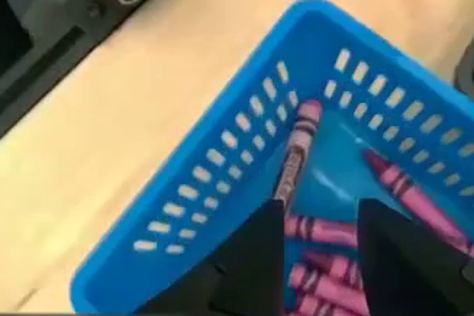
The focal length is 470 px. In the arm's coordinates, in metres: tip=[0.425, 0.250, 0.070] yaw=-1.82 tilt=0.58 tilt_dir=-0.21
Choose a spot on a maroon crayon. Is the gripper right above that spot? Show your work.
Maroon crayon: at (308, 228)
Spot straight below the gripper: (314, 222)
Gap right in the picture: about -0.003 m
Gap up in the picture: about -0.002 m
Picture right, in the arm's axes = (cos(yaw), sin(yaw)) = (cos(-1.82), sin(-1.82)) = (-0.247, -0.969)
Picture up, in the arm's axes = (-sin(yaw), cos(yaw)) = (0.969, -0.247)
Move = gap right * picture right + gap up * picture up = -0.003 * (-0.247, -0.969) + (-0.002) * (0.969, -0.247) = (-0.001, 0.003) m
Target = tip + move = (0.425, 0.250) + (-0.001, 0.003) = (0.424, 0.253) m
Length of the move = sqrt((-0.001)^2 + 0.003^2) = 0.003 m
Lined up (within 0.02 m)? 0.003 < 0.02, so yes
